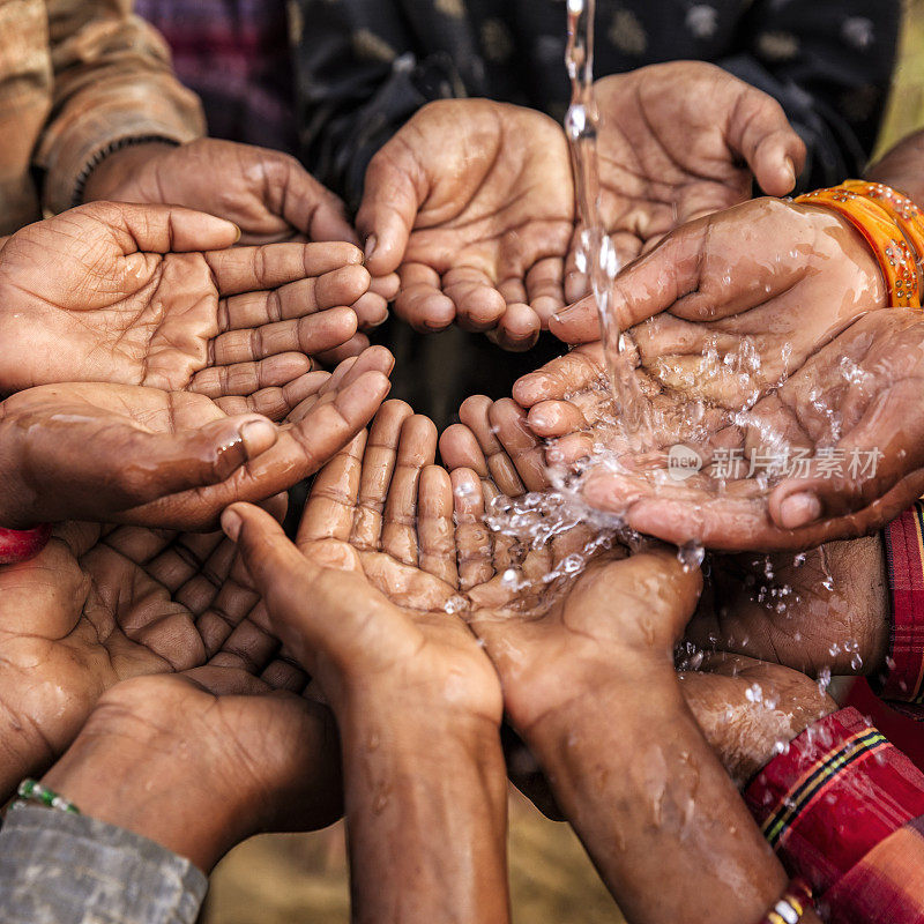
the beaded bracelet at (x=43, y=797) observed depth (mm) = 667
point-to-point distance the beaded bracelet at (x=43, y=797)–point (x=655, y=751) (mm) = 317
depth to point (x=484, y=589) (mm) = 778
